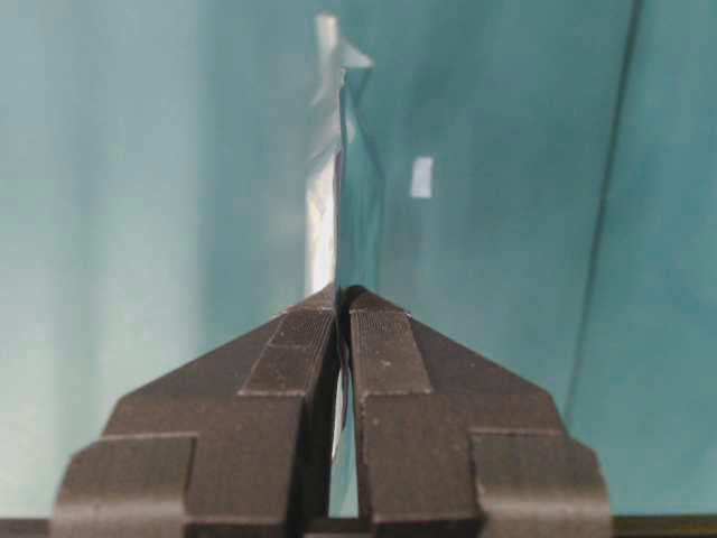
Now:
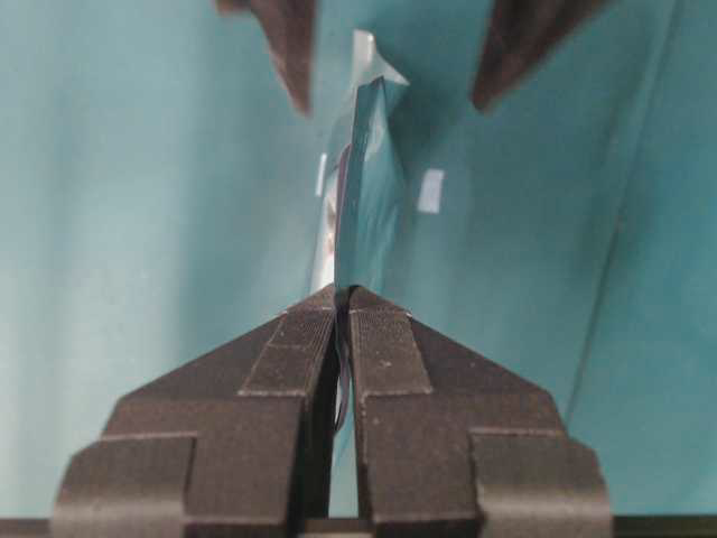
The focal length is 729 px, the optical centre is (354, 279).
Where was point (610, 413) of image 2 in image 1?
[612, 385]
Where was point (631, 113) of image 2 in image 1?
[607, 96]
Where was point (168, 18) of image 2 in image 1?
[171, 38]
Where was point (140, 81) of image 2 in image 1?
[150, 96]
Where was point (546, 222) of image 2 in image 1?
[533, 204]
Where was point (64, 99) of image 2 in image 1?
[83, 116]
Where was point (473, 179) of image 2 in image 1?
[461, 168]
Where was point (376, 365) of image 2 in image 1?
on the gripper
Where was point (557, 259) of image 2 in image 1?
[547, 239]
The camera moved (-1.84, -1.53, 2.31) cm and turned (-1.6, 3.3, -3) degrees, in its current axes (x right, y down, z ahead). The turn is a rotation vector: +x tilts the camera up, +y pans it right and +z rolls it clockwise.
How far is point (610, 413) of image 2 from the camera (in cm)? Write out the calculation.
Match in image 1: (612, 385)
Lens distortion: small
Without the rotation = (612, 385) rotated by (1.6, -3.3, 3) degrees = (560, 375)
Shift in x = 560 - 610 = -50 px
Pixels from centre = 560 - 354 = 206 px
Depth = (focal length * move right - pixels from centre * move ahead) / shift = (729 * (-1.84) - 206 * 2.31) / (-50) = (-1341.36 - 475.86) / (-50) = -1817.22 / (-50) = 36.3 cm
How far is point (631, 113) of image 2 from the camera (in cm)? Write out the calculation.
Match in image 1: (607, 96)
Lens distortion: small
Without the rotation = (607, 96) rotated by (1.6, -3.3, 3) degrees = (572, 90)
Shift in x = 572 - 631 = -59 px
Pixels from centre = 572 - 354 = 218 px
Depth = (focal length * move right - pixels from centre * move ahead) / shift = (729 * (-1.84) - 218 * 2.31) / (-59) = (-1341.36 - 503.58) / (-59) = -1844.94 / (-59) = 31.3 cm
